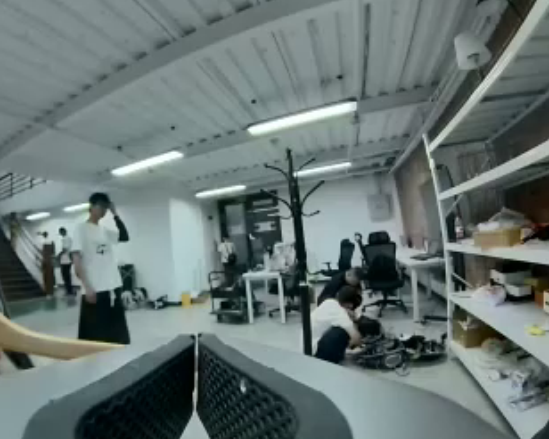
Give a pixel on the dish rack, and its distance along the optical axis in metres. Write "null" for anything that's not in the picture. null
Tell me if the surface at 31,27 is beyond 0.7 m from the camera. Write 1 for yes and 0 for no. 1
